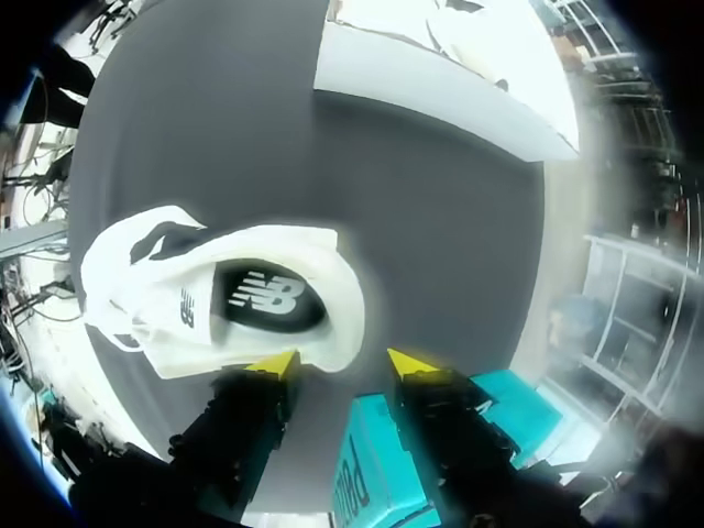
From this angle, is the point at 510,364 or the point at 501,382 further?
the point at 510,364

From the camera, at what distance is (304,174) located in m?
0.19

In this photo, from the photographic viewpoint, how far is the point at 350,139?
190 mm

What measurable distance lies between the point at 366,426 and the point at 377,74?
33.3 cm

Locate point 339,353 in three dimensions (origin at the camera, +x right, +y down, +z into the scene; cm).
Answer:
(-0.3, 4.7, 11.8)

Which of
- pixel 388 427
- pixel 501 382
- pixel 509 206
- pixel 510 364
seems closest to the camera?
pixel 388 427

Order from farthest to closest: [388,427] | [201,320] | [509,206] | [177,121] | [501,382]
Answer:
[501,382]
[509,206]
[388,427]
[177,121]
[201,320]

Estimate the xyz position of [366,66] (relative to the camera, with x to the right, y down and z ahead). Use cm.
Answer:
(1.7, -15.0, 12.7)

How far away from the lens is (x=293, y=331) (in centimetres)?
17.3

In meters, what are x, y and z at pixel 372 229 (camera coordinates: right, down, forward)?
(0.026, -0.033, 0.213)

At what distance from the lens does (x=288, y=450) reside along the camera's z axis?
0.27m

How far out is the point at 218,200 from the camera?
0.18 m

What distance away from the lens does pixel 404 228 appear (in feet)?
0.71

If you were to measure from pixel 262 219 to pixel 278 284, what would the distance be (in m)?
0.06

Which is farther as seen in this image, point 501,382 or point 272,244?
point 501,382

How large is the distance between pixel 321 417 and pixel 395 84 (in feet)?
1.23

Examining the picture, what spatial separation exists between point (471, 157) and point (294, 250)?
223 millimetres

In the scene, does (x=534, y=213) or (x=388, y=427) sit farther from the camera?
(x=534, y=213)

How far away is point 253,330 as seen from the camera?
0.17m

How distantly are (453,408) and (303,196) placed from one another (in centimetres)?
18.8

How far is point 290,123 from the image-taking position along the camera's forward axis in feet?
0.58

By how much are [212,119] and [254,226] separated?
0.385 feet

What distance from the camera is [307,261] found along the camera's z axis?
4.72 inches
